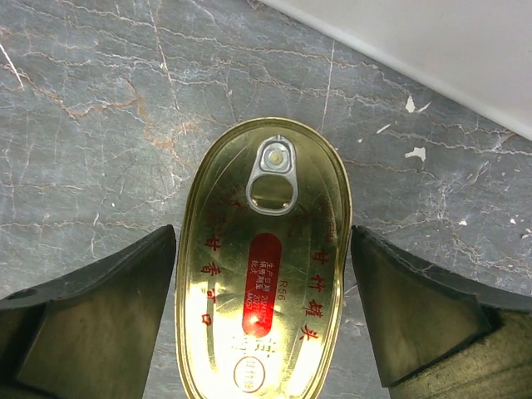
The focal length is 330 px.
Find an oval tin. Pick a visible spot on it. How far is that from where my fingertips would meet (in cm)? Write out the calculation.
Where the fingertips would meet: pixel (261, 237), depth ≈ 14.9 cm
Oval tin: pixel (259, 284), depth ≈ 13.2 cm
Forward = object depth − fingertip depth = 13.2 − 14.9 = -1.7 cm
Right of the fingertips ≈ -0.1 cm
Down from the fingertips ≈ 1.7 cm
Straight-line distance = √(forward² + right² + down²) = √((-1.7)² + (-0.1)² + 1.7²) = 2.4 cm
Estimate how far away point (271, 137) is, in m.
0.131
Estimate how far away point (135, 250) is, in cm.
11.2
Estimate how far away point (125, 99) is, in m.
0.168
